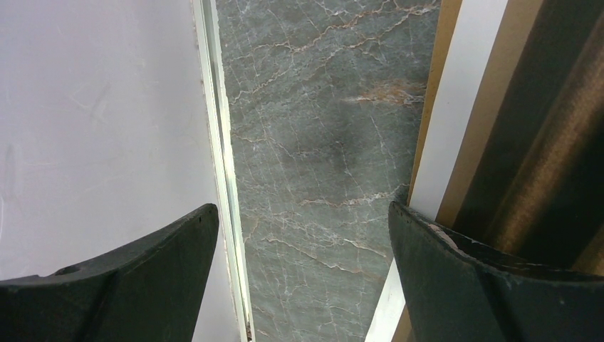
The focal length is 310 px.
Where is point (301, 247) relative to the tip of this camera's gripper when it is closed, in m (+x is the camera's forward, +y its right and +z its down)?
(0.050, -0.001, 0.030)

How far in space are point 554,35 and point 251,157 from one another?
0.157m

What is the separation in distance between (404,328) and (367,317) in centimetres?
2.4

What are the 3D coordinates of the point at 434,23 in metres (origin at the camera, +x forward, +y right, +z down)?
(0.115, 0.048, -0.056)

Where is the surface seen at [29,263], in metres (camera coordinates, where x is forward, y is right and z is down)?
(0.199, -0.181, 0.060)

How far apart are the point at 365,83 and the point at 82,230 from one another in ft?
0.729

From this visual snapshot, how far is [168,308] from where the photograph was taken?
94mm

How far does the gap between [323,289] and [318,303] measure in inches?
0.59

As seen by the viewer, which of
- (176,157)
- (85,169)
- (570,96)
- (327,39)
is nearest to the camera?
(570,96)

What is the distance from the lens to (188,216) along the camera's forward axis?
0.122m

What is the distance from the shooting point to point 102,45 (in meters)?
0.205

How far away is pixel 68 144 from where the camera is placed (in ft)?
0.662

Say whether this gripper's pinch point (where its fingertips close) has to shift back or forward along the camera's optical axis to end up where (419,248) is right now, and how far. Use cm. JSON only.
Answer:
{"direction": "back", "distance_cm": 4.0}

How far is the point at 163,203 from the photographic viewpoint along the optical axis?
27.2 cm

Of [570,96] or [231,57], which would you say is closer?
[570,96]

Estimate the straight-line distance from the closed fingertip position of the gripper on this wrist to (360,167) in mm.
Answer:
36

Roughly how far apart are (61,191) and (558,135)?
0.270 metres

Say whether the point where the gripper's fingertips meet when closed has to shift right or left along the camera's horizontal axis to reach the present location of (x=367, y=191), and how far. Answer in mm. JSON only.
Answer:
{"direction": "right", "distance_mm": 33}

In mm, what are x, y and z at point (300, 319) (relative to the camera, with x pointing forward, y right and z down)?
(227, -5, 109)

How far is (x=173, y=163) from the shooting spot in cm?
27.1

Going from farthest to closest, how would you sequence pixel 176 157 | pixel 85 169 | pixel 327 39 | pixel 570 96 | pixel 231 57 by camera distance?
pixel 176 157, pixel 85 169, pixel 231 57, pixel 327 39, pixel 570 96

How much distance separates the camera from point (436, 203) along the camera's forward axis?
13.3 centimetres

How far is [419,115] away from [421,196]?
0.116 ft

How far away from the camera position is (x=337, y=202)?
17.0cm

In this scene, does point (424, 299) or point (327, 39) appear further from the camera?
point (327, 39)

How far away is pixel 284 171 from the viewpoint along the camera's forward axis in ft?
0.609

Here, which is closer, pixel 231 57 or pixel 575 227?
pixel 575 227
